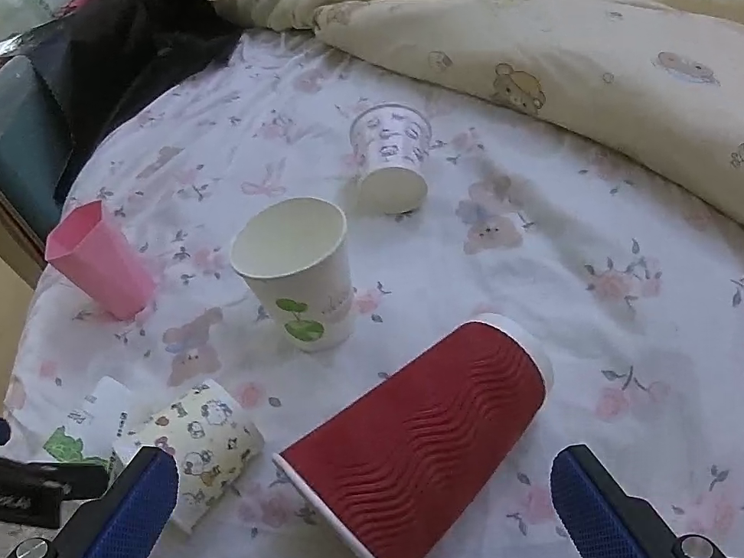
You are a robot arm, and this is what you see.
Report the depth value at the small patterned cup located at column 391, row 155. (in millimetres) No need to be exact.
332

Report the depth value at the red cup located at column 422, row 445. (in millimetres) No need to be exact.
186

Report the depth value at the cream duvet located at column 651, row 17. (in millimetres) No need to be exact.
330

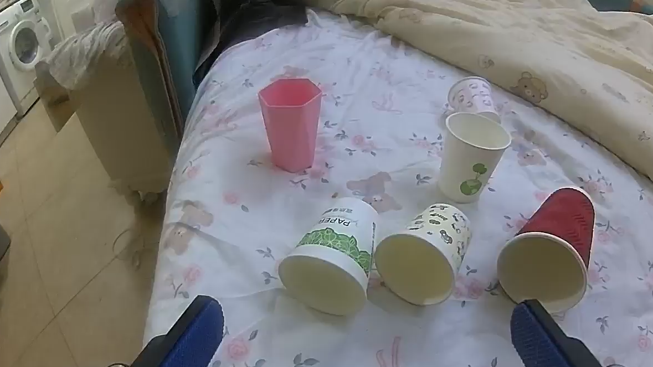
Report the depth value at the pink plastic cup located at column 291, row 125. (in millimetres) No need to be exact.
338

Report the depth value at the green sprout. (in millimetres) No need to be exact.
318

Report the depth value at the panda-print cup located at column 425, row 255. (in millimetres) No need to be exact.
249

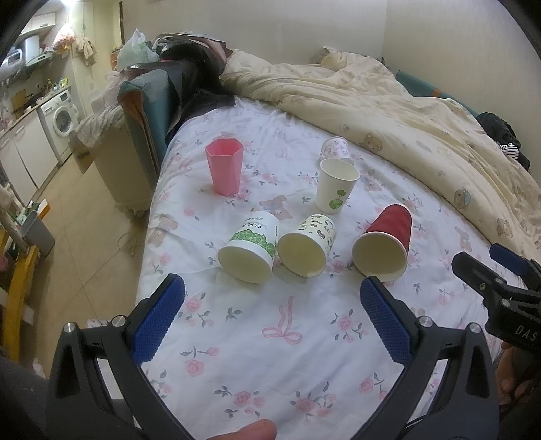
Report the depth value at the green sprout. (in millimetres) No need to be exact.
347

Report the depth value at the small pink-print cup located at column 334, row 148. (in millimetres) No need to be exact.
434

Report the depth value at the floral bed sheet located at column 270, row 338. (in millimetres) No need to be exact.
217

